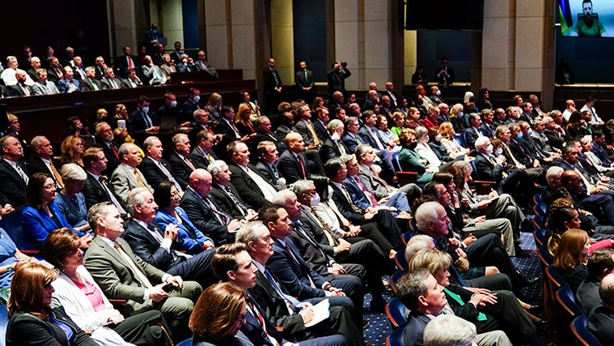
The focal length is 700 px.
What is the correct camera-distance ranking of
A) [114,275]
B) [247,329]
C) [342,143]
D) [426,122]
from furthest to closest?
[426,122]
[342,143]
[114,275]
[247,329]

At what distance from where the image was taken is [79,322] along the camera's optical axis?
361 centimetres

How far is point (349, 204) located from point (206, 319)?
136 inches

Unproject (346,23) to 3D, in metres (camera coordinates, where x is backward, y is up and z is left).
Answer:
(-14.98, 3.21, -0.85)

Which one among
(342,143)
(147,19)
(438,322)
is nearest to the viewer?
(438,322)

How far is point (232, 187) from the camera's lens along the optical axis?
618cm

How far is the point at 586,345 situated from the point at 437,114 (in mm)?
8380

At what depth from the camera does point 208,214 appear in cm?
558

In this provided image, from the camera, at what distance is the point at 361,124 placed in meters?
10.1

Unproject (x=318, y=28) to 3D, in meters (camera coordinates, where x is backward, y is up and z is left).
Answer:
(-18.16, 3.73, -0.30)

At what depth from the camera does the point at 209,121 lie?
30.9 ft

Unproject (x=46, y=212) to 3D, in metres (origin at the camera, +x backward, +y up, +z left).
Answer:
(-5.09, -0.28, 1.83)

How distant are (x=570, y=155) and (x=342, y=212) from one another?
9.90 feet

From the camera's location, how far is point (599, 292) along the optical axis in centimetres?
369

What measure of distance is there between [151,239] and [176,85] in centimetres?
857

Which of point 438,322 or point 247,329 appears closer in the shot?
point 438,322

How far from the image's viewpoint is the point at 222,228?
550 centimetres

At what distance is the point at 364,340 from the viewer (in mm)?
4288

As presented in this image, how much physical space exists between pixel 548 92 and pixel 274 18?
7.53 metres

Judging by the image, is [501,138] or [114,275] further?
[501,138]

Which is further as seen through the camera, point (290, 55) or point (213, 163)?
point (290, 55)

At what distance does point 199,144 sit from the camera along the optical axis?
7387 millimetres

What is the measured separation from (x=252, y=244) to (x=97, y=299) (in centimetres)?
87
